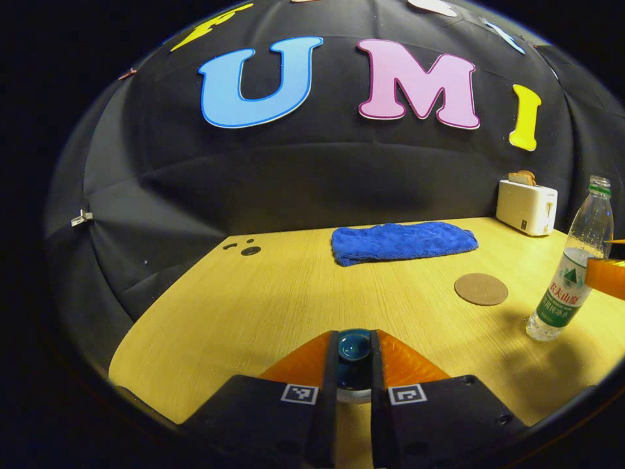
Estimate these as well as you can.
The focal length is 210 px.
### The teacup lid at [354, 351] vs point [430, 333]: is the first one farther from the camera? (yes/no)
no

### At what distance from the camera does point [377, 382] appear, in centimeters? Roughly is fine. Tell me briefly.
The camera sees point [377, 382] at a depth of 7 centimeters.

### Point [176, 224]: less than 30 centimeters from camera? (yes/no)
no

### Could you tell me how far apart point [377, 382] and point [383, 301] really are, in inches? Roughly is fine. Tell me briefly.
The distance from point [377, 382] to point [383, 301] is 9 inches.

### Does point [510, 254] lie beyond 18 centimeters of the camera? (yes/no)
yes

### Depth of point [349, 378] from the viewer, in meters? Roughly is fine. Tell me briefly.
The range from the camera to point [349, 378] is 0.09 meters.

